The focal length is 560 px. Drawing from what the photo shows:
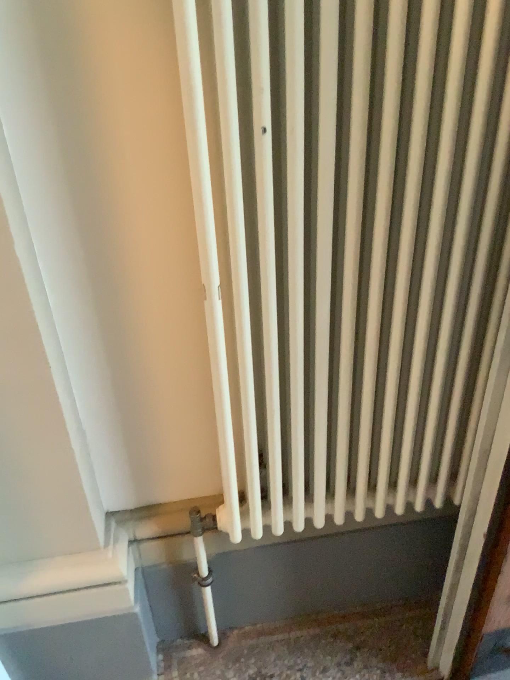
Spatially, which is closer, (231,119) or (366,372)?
(231,119)

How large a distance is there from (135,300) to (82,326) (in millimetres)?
111

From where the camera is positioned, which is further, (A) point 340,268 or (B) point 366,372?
(B) point 366,372

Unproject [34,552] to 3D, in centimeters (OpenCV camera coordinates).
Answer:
(-45, 45, 115)

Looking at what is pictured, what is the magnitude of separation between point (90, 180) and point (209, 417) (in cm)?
54

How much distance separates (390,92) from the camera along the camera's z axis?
2.60 ft

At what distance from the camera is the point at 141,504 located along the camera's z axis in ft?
4.19

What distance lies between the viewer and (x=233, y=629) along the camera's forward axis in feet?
4.82

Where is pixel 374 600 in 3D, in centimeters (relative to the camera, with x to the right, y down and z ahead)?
(33, 72, 152)

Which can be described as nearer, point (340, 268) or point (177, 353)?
point (340, 268)

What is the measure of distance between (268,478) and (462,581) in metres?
0.45

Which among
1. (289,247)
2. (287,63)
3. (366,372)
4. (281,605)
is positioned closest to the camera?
(287,63)

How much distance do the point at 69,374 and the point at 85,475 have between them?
21 cm

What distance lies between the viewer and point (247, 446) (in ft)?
3.60

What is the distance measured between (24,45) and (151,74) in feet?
0.59

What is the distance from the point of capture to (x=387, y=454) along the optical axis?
45.9 inches

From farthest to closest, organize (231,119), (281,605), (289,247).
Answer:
(281,605), (289,247), (231,119)

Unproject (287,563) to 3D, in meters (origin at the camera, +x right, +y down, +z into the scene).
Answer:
(0.08, 0.57, 1.39)

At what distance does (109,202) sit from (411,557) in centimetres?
117

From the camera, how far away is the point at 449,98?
2.63 ft

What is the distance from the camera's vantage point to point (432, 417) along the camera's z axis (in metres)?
1.14

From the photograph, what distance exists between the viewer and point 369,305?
963 mm

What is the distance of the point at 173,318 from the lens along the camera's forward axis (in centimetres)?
106
